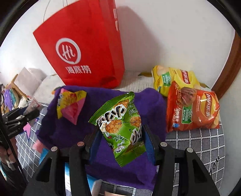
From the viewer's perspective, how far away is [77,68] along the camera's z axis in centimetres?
23.1

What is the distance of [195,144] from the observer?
16.3cm

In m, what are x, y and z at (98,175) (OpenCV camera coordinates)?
(-0.047, 0.146, 0.137)

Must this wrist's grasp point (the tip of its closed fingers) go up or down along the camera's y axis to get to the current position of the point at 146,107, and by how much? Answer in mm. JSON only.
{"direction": "up", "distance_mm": 25}

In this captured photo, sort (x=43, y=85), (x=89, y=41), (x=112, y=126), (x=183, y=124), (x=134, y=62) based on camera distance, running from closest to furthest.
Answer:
(x=112, y=126) < (x=89, y=41) < (x=183, y=124) < (x=134, y=62) < (x=43, y=85)

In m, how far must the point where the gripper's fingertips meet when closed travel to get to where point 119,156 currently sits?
0.05

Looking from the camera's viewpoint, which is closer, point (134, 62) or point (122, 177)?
point (122, 177)

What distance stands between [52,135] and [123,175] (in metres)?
0.24

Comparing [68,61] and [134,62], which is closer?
[68,61]

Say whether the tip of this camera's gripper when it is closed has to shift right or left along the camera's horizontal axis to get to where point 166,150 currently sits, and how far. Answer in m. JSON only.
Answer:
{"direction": "right", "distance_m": 0.037}

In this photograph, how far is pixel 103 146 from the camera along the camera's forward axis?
0.637 ft

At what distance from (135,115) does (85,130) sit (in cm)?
16.9

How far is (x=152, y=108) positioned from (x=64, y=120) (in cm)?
24.8

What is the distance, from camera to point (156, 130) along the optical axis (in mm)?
177

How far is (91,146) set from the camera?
7.3cm

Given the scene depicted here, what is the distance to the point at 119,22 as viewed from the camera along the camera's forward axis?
20.1 centimetres

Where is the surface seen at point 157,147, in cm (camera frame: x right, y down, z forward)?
(3.1, 3.9, 7.1)

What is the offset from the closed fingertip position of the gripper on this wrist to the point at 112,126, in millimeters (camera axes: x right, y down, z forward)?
(-11, -12, -38)

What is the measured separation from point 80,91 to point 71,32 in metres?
0.17

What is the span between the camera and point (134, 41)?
250 mm

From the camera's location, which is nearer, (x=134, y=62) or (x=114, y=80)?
(x=114, y=80)

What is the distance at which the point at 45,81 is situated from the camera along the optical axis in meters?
0.40

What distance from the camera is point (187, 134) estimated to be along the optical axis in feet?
0.60

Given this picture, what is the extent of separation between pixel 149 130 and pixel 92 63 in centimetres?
19.9

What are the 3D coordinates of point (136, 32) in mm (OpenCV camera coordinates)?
(44, -215, 221)

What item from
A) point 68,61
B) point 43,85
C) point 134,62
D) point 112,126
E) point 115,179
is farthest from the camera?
point 43,85

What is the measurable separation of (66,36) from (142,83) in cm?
26.6
